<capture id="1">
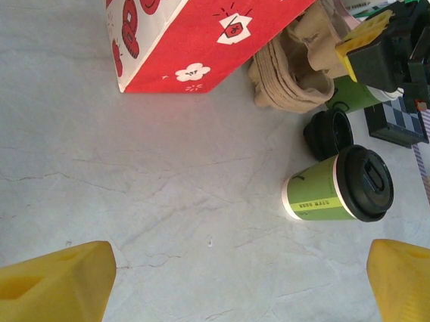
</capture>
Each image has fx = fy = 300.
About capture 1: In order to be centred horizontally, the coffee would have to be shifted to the left.
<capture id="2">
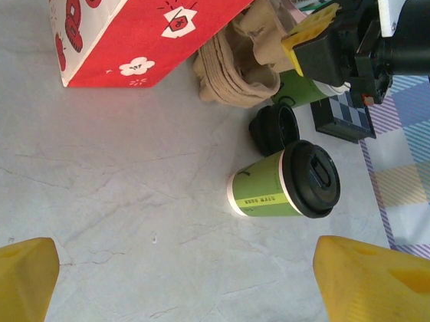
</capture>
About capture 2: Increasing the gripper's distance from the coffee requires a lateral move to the left.
